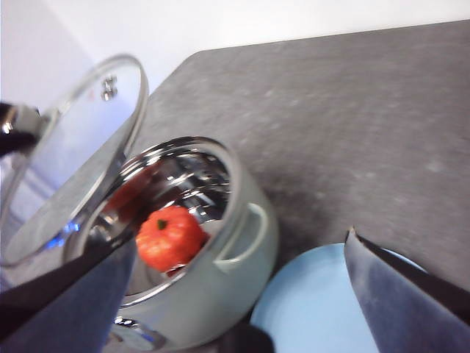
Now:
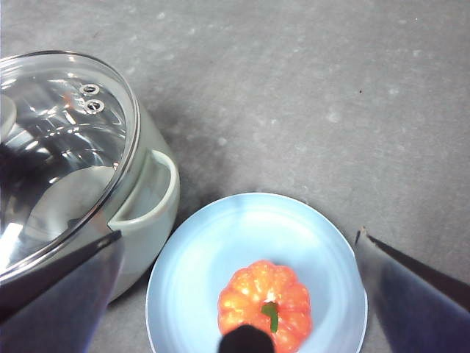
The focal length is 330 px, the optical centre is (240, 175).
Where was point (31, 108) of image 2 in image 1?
[167, 178]
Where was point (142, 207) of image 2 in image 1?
[241, 249]
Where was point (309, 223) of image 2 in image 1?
hidden
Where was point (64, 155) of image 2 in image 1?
[191, 211]
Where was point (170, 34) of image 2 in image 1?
[276, 107]
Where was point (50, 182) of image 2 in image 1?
hidden
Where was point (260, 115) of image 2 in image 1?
[356, 169]
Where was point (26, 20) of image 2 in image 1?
[170, 111]
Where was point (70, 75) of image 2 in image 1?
[194, 150]
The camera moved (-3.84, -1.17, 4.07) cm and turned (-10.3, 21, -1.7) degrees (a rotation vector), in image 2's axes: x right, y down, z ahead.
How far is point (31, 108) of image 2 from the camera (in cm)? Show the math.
Match in image 1: (167, 178)
Lens distortion: small
Corrected for the turn = (167, 178) rotated by (10.3, -21, 1.7) degrees = (20, 108)
Disparity in x = 20 − 31 = -11 px
Pixels from centre = 20 − 240 = -220 px
Depth = (focal length × move right − pixels from centre × move ahead) / disparity = (330 × (-3.84) − (-220) × 4.07) / (-11) = (-1267.2 − (-895.4)) / (-11) = -371.8 / (-11) = 33.8 cm
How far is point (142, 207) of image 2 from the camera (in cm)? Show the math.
Match in image 1: (241, 249)
Lens distortion: small
Corrected for the turn = (241, 249) rotated by (10.3, -21, 1.7) degrees = (114, 189)
Disparity in x = 114 − 142 = -28 px
Pixels from centre = 114 − 240 = -126 px
Depth = (focal length × move right − pixels from centre × move ahead) / disparity = (330 × (-3.84) − (-126) × 4.07) / (-28) = (-1267.2 − (-512.82)) / (-28) = -754.38 / (-28) = 26.9 cm
